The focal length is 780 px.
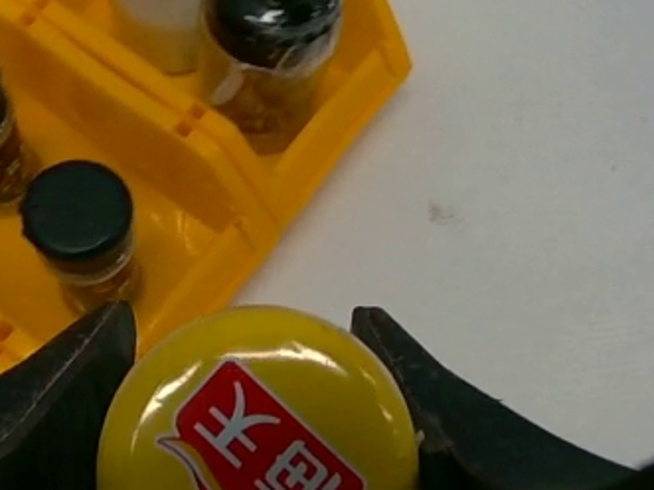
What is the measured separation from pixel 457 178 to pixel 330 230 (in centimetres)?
7.8

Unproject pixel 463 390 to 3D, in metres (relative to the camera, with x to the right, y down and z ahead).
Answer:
(0.017, 0.019, 0.101)

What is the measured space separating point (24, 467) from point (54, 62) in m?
0.293

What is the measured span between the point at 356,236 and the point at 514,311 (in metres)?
0.091

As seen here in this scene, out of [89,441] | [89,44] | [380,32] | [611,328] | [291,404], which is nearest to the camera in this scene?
[291,404]

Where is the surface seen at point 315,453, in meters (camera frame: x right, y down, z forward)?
(-0.001, 0.022, 0.082)

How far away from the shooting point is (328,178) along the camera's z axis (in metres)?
0.418

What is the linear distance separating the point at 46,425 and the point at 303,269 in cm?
31.1

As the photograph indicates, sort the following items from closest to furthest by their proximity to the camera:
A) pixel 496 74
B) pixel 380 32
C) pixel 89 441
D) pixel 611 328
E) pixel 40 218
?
1. pixel 89 441
2. pixel 40 218
3. pixel 380 32
4. pixel 611 328
5. pixel 496 74

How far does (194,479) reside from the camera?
82mm

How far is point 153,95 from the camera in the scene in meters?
0.331

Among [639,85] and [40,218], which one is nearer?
[40,218]

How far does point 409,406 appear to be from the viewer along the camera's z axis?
0.095m

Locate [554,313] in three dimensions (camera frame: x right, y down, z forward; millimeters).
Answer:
(119, 36, 415)

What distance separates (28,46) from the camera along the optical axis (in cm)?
34.2

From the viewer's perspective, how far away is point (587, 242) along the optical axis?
43.1 cm

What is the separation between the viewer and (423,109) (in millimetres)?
440

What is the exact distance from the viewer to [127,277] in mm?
335

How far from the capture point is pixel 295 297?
39.5 cm

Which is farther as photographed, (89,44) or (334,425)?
(89,44)

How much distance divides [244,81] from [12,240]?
14.3cm

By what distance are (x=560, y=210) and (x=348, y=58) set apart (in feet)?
0.473

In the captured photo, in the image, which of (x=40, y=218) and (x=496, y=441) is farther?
(x=40, y=218)
